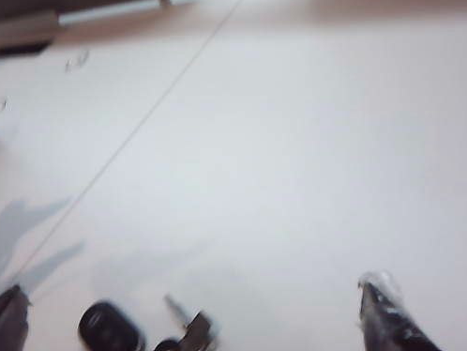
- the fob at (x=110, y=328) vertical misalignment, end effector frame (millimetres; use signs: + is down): 227
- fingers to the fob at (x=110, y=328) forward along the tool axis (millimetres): 137
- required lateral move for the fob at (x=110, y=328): left
